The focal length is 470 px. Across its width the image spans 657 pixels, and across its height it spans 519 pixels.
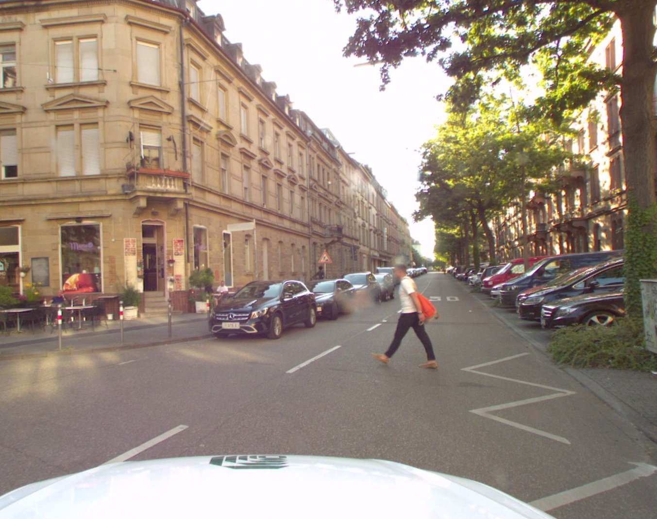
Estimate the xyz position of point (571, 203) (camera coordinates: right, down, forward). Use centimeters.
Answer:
(1960, -455, 4417)

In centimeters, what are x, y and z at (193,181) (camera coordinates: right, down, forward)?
(-598, -334, 1982)

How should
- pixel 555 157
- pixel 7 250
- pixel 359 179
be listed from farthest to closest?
pixel 359 179 > pixel 555 157 > pixel 7 250

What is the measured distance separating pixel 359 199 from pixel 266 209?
36.1 m

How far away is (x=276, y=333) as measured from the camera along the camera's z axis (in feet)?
39.3

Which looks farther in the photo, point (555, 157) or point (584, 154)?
point (584, 154)

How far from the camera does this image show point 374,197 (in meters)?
79.2

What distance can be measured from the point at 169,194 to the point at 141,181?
3.82 feet

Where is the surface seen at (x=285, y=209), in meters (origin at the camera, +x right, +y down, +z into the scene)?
(-3.27, -3.47, 32.89)

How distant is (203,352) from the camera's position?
975cm

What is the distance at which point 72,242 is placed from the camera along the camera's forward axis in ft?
62.7

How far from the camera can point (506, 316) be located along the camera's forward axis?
17037 millimetres

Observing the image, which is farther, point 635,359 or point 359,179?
point 359,179

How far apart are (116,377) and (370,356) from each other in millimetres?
4590

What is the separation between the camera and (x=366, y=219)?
71.4m

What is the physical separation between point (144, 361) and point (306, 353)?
10.5ft

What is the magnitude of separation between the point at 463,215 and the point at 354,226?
12999mm

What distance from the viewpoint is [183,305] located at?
18.5 m

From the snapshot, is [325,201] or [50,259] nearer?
[50,259]

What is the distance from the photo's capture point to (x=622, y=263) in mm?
9131

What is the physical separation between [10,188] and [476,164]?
18454 mm

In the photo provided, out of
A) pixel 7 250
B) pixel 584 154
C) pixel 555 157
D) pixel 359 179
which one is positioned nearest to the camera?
pixel 7 250

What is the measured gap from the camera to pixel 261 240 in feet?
91.5
